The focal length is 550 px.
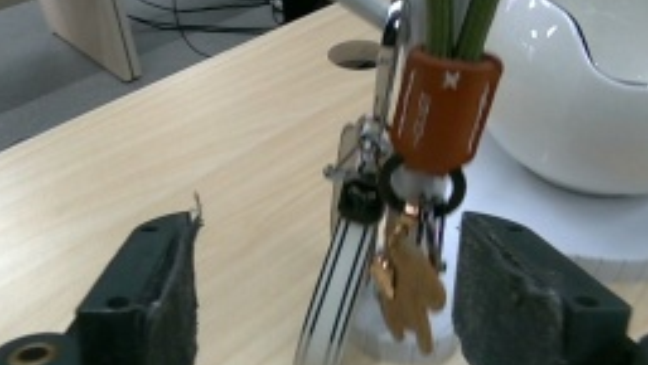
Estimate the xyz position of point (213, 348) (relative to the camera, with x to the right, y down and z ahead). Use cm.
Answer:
(-4.9, 7.3, 23.3)

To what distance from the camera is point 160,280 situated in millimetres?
78

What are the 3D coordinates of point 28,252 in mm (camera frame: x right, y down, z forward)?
(-155, 37, 273)

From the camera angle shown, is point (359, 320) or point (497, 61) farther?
point (359, 320)

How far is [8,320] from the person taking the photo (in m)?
0.241

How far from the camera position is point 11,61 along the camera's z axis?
1762 mm

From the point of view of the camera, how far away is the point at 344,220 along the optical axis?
0.194m

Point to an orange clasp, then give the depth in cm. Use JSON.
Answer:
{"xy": [434, 101], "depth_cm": 14.9}

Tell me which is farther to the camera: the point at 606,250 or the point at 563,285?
the point at 606,250

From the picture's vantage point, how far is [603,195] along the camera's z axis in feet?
0.901

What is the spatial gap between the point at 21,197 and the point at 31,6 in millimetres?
2163

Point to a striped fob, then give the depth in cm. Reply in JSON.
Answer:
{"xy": [329, 295], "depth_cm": 20.3}

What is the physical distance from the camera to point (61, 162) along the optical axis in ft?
1.092

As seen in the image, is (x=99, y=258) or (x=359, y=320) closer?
(x=359, y=320)

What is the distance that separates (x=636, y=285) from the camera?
0.263 m

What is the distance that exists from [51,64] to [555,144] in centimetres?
184.2

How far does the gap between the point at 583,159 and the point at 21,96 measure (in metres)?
1.715

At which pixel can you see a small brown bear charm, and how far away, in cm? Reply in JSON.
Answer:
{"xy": [404, 290], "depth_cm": 18.8}

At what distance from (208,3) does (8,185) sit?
170.7 centimetres

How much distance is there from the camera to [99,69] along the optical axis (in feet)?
5.638
